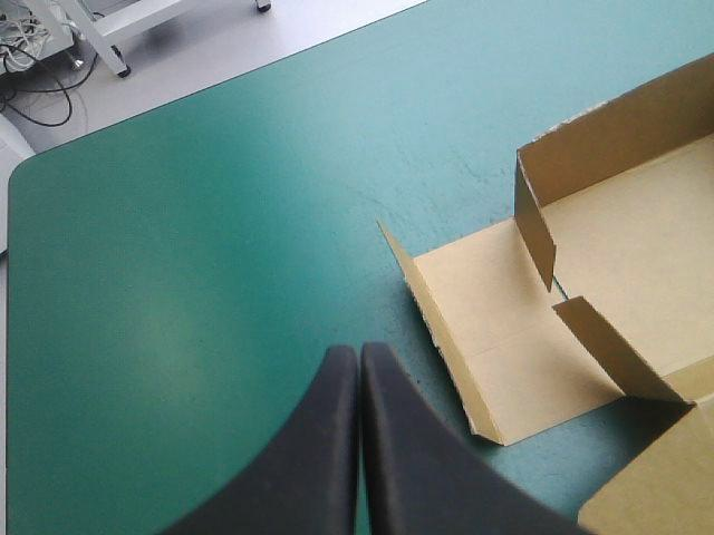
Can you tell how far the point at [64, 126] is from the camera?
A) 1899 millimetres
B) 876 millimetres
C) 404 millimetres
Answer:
A) 1899 millimetres
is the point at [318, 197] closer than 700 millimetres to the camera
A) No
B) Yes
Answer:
B) Yes
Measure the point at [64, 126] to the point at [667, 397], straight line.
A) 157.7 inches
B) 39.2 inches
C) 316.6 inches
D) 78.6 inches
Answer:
D) 78.6 inches
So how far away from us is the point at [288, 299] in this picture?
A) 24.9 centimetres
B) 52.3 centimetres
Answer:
B) 52.3 centimetres
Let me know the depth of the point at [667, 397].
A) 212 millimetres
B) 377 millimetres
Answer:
B) 377 millimetres
